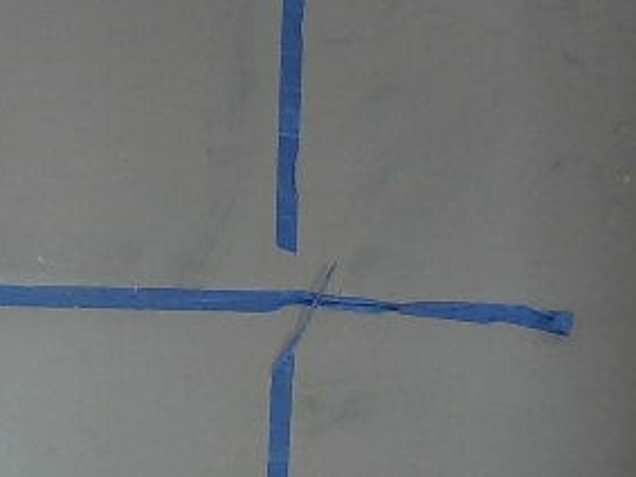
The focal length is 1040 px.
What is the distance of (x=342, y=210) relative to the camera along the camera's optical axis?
0.492 m

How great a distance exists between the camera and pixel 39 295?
470 millimetres

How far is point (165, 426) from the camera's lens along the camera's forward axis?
18.82 inches

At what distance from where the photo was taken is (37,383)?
469 mm

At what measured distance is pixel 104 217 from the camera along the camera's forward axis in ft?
1.558

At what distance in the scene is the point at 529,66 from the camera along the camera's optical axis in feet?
1.662

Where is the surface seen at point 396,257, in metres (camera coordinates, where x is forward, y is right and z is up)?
(0.496, 0.036, -0.009)

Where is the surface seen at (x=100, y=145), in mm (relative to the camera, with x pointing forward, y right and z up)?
(475, -100, 43)

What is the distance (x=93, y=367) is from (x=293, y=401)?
0.311ft

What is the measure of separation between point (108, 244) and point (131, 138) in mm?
49

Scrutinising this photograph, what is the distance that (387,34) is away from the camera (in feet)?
1.628

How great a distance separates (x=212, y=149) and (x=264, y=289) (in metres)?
0.068

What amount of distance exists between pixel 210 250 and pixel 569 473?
0.660ft

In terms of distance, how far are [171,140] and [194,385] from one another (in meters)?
0.114

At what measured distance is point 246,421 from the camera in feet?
1.588

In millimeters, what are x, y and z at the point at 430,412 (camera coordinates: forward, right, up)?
(497, 53, -82)

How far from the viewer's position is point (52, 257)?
47.1cm

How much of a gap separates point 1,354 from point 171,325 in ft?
0.263
